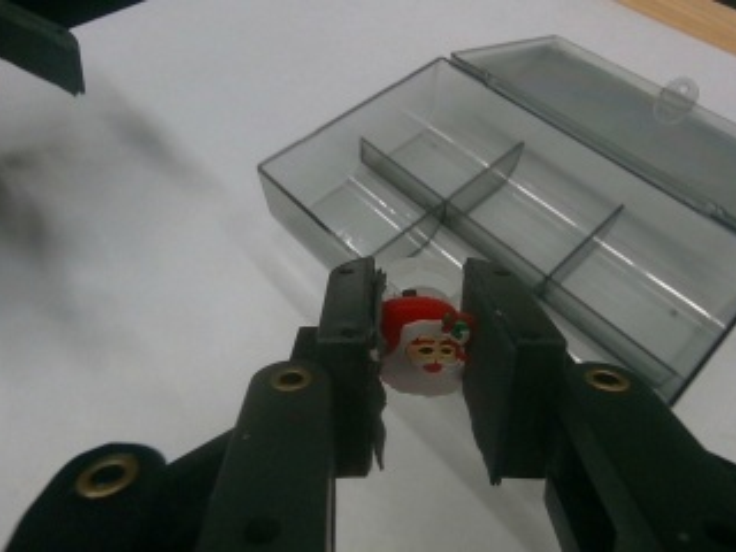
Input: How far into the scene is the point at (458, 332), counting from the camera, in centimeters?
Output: Close to 9.0 cm.
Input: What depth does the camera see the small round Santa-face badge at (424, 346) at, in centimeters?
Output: I'd estimate 9.1 cm.
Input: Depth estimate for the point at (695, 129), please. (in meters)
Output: 0.295 m.
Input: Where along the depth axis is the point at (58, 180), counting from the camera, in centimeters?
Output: The point at (58, 180) sits about 28.2 cm away.
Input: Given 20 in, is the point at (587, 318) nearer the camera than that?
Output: Yes
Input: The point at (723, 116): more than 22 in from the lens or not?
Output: No
